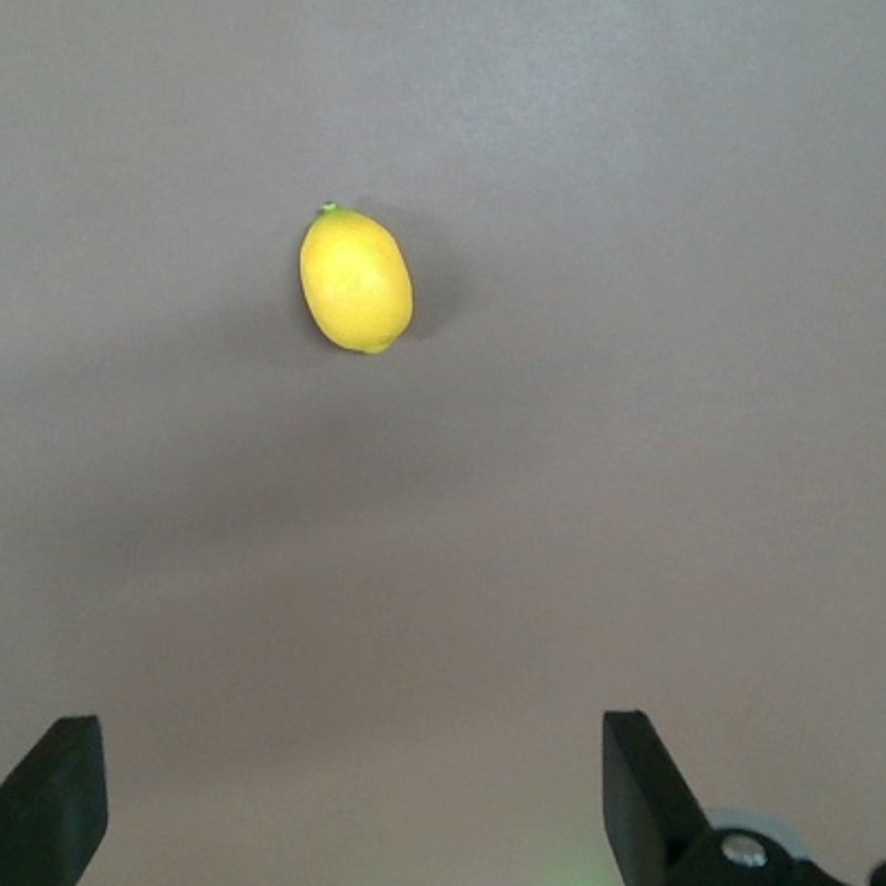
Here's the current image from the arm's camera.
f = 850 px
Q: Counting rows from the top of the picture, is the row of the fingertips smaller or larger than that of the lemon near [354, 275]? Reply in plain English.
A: The row number is larger for the fingertips.
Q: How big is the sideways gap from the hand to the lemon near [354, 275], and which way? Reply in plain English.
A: Centering the tool tip on the lemon near [354, 275] calls for a sideways translation of 1.8 centimeters to the left.
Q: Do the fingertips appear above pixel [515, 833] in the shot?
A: Yes.
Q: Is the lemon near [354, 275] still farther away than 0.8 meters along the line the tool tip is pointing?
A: no
